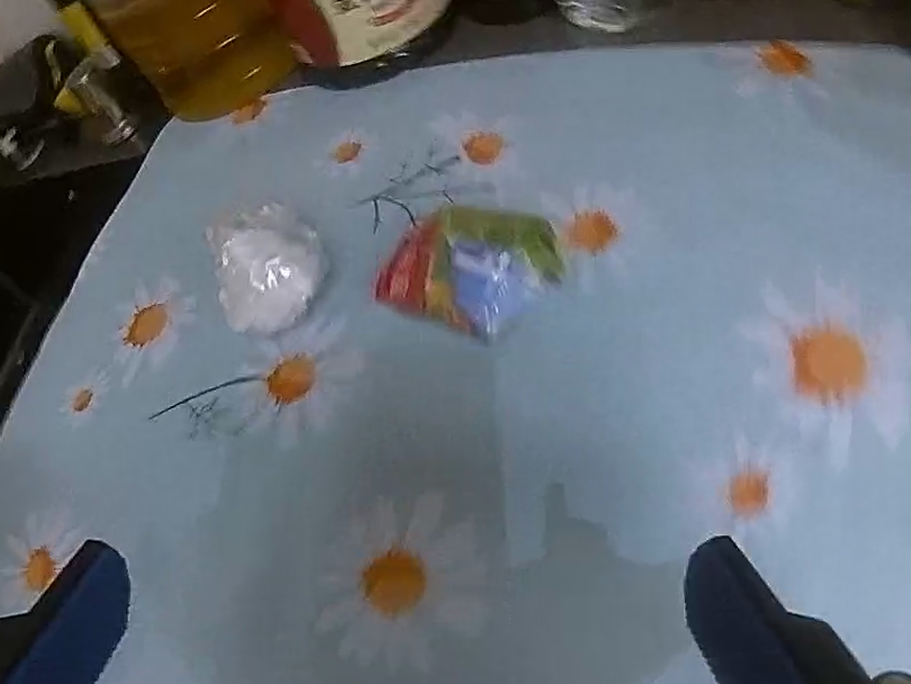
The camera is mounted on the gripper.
### Tell me the width of the wad at pixel column 269, row 275 in the real world. Round it. Answer in a sentence.
To grasp the wad at pixel column 269, row 275, the gripper must open about 5 cm.

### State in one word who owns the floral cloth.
Unknown

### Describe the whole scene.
A light blue cloth printed with white and orange daisies covers most of the view, with a crumpled white wad and a crumpled multicoloured piece of packaging lying on it. Several containers, including one with amber contents, stand along the far edge. Two dark gripper tips show at the bottom corners.

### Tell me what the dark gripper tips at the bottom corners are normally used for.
Grasping and holding objects

